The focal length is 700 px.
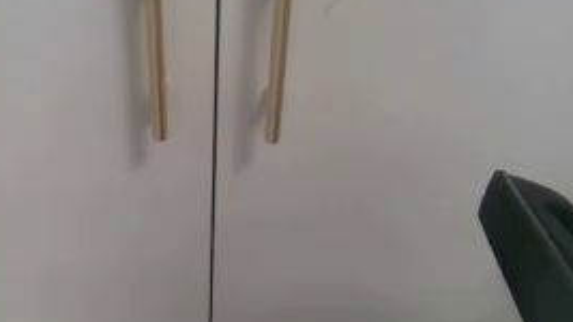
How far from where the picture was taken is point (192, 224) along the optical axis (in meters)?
0.558

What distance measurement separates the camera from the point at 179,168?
1.710ft

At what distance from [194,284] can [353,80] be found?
0.777 feet

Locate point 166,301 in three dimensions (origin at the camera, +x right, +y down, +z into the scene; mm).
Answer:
(-110, 127, 618)

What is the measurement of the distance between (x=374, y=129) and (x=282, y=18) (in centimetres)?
12.6

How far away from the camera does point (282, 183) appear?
538mm

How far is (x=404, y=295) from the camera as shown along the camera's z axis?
0.633 m

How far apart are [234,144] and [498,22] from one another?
0.187 meters

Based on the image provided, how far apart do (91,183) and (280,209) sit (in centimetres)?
14.9

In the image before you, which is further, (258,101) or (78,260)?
(78,260)

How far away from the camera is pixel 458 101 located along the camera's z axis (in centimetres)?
50.2

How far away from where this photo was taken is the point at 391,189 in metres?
0.550

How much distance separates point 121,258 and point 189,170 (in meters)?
0.116

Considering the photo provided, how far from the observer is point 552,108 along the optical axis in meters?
0.514

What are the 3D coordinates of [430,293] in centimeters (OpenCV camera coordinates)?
(12.3, 11.7, 63.3)

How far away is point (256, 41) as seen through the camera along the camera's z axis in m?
0.458

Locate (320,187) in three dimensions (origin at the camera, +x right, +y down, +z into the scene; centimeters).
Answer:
(2.3, 2.1, 54.3)

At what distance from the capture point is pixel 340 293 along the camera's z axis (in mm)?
626

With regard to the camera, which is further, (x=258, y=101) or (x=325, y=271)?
(x=325, y=271)

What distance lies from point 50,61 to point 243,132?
142 mm
